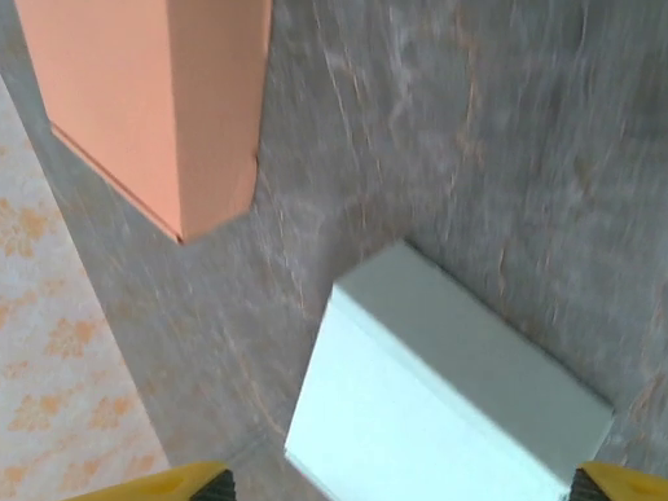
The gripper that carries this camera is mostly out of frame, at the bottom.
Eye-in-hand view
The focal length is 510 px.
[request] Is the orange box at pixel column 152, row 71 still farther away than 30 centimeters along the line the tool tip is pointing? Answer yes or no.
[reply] no
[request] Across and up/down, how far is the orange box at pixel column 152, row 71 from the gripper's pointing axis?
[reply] The gripper should go 8.7 centimeters left and 6.5 centimeters up.
